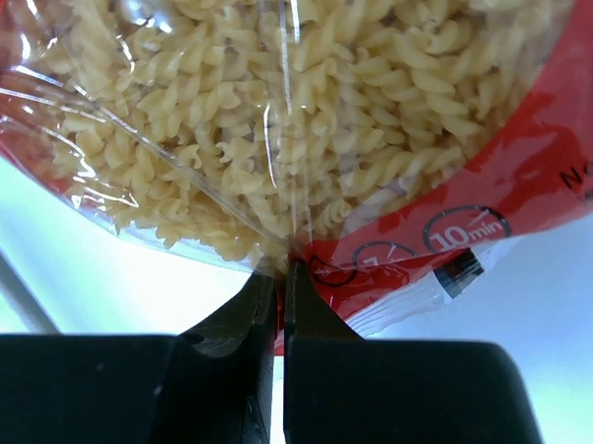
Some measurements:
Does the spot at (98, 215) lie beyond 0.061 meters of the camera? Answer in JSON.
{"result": true}
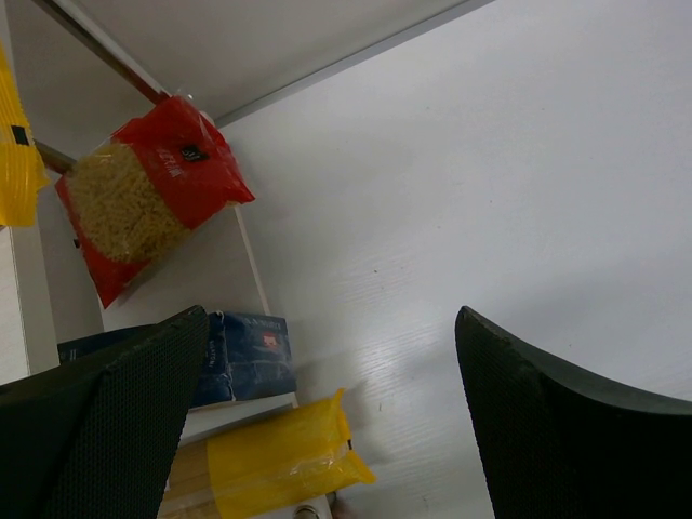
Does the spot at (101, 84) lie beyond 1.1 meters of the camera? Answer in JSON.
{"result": false}
